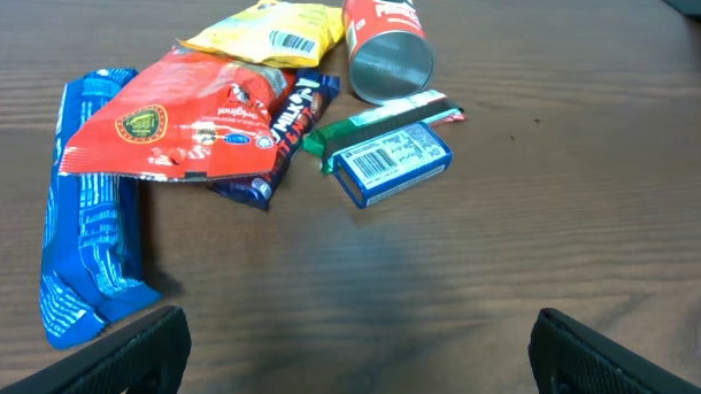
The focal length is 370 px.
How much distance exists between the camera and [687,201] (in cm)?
28.3

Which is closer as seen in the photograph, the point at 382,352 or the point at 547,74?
the point at 382,352

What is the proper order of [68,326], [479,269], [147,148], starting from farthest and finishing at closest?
[479,269], [147,148], [68,326]

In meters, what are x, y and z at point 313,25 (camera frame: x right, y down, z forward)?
(-0.031, -0.143, 0.311)

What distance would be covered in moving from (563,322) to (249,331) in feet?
0.532

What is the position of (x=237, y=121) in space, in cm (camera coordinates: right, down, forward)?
(-6.8, -4.6, 22.6)

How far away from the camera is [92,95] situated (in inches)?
9.50

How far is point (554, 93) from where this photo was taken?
355mm

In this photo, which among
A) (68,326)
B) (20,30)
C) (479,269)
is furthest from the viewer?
(20,30)

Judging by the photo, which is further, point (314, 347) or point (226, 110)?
point (226, 110)

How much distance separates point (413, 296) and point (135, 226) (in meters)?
0.166

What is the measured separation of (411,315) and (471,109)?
0.199 m

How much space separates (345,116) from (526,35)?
261 mm

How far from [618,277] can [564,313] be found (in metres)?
0.052

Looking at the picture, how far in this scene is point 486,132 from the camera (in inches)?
12.28

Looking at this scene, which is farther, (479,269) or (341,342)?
(479,269)

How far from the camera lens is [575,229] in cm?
25.9

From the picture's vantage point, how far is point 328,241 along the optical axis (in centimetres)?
23.8

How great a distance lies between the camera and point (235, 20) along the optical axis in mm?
313

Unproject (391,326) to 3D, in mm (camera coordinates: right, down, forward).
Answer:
(23, 73, 208)

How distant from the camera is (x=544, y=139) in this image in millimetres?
313

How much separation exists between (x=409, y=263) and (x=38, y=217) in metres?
0.231

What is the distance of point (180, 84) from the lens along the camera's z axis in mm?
247
